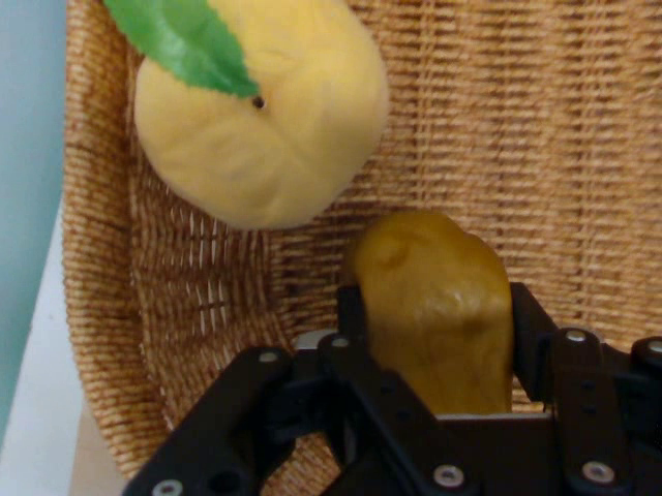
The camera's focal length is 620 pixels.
Q: Is the point at x=591, y=64 nearer the camera than the point at x=513, y=319 is? (yes/no)
A: No.
Q: Checking: how far is the point at x=483, y=138 from my camera right now? Give it in inches.
A: 9.0 in.
Q: Does the gap between the lens and the point at x=560, y=192 exceed 20 in? (yes/no)
A: No.
Q: How far away does the point at x=448, y=202 sit from the point where this was shot? Give it in inches.
A: 9.0 in.
